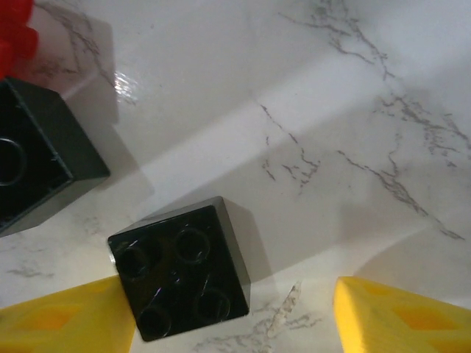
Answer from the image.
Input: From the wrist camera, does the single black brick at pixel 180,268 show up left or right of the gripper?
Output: Left.
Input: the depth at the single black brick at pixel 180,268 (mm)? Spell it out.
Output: Seventy-six millimetres.
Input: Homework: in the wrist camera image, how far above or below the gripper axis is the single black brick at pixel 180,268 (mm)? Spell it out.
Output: Up by nineteen millimetres.
